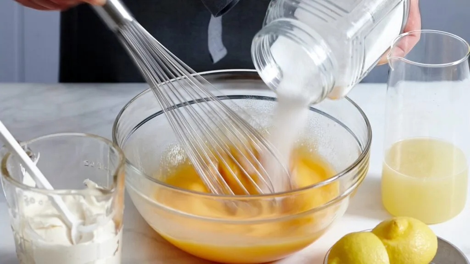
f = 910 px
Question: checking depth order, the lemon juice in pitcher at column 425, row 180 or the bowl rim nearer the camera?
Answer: The bowl rim.

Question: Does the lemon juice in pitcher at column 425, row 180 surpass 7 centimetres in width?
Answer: Yes.

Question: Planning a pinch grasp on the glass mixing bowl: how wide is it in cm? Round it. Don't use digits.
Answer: Twenty-four centimetres.

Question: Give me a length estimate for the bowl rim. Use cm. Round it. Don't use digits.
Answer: Twenty-four centimetres.

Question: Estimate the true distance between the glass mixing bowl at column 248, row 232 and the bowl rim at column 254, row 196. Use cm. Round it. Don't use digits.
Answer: Five centimetres.

